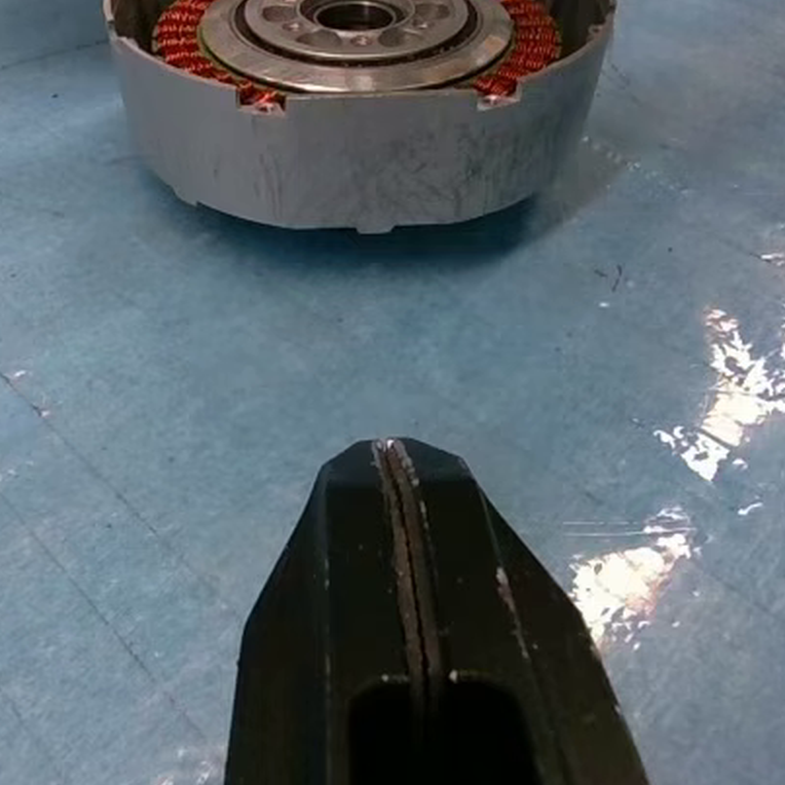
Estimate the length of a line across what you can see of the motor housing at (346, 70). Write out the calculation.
Real span: about 8.5 cm
Edges: (117, 70), (600, 70)
Apparent span = 600 - 117 = 483 px
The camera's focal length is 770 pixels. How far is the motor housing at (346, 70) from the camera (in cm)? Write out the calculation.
Depth = focal length * real span / apparent span = 770 * 8.5 / 483 = 13.6 cm
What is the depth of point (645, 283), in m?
0.140
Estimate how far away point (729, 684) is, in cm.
9.2
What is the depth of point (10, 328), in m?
0.130
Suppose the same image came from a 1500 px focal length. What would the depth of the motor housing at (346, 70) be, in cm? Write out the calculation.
Depth = focal length * real span / apparent span = 1500 * 8.5 / 483 = 26.4 cm
